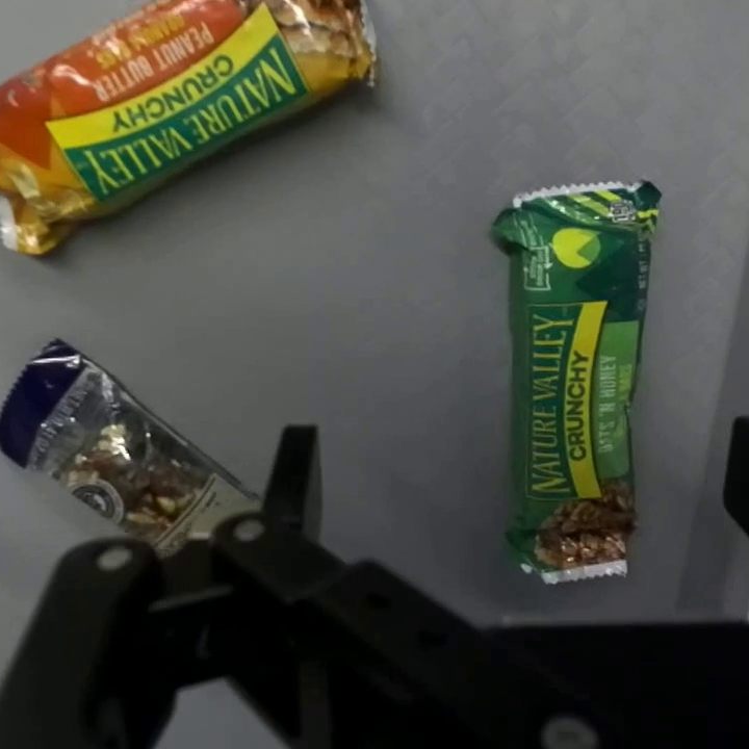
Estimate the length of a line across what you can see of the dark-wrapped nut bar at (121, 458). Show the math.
Actual size ≈ 3.6 cm
Opposite edges: (86, 505), (155, 415)
Apparent size = √((155 - 86)² + (505 - 415)²) = 113 px
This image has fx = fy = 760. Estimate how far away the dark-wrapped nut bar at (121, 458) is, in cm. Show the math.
Depth = focal length · actual size / apparent size = 760 · 3.6 / 113 = 24.2 cm
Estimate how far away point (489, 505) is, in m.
0.28
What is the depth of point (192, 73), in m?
0.20
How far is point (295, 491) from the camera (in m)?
0.13
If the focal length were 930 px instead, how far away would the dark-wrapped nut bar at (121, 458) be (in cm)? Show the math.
Depth = focal length · actual size / apparent size = 930 · 3.6 / 113 = 29.6 cm
